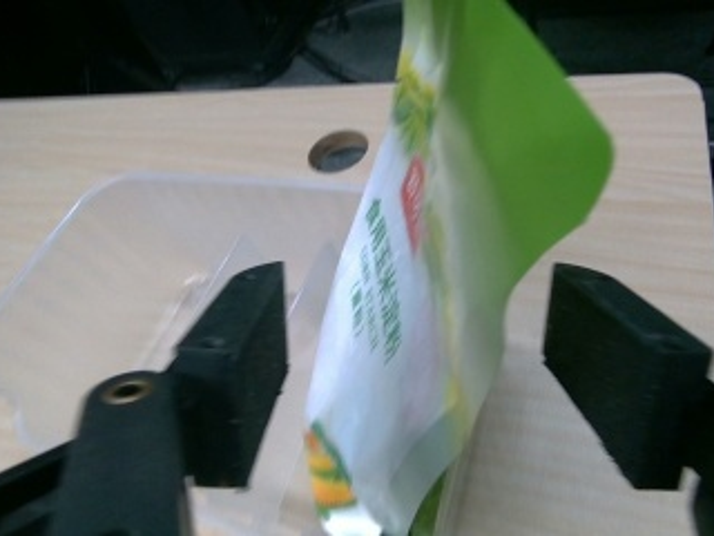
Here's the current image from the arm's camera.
(1) Please determine whether point x=599, y=39 is closer to the camera than point x=226, y=97.
Solution: no
(2) Which has the lower depth value, point x=16, y=331 or point x=601, y=353?
Solution: point x=601, y=353
(3) Point x=54, y=383 vs point x=623, y=132: is the first one farther from the camera?
Solution: no
